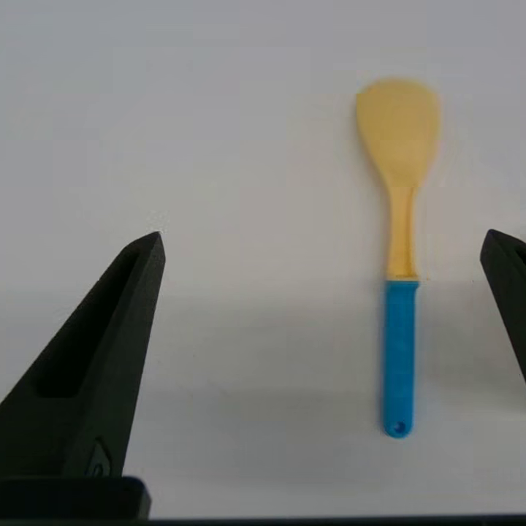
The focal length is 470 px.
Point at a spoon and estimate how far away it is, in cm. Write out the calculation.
Pixel: (398, 104)
Opposite edges: (398, 79), (398, 437)
Size in pixels = 437 - 79 = 358 px
Physical size ≈ 17.8 cm
Distance from the camera = focal length * physical size / size in pixels = 470 * 17.8 / 358 = 23.4 cm
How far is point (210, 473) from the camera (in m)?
0.23
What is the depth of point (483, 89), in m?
0.24
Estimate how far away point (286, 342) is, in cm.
23.6
